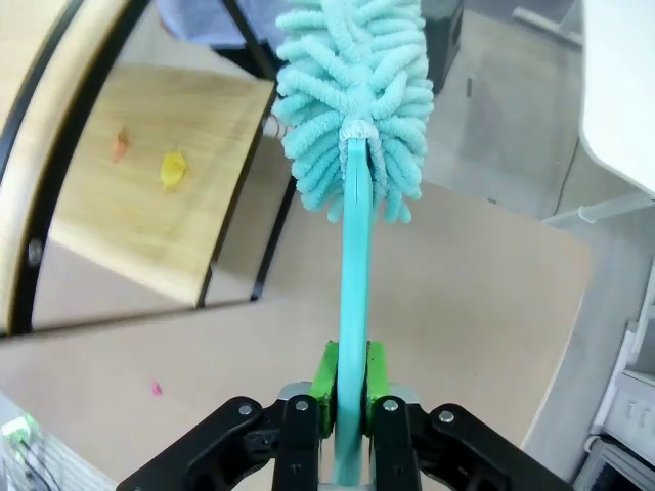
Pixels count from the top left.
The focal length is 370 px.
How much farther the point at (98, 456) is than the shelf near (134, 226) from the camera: 17 cm.
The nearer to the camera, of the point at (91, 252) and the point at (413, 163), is the point at (413, 163).
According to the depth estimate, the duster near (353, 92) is 12 cm from the camera.
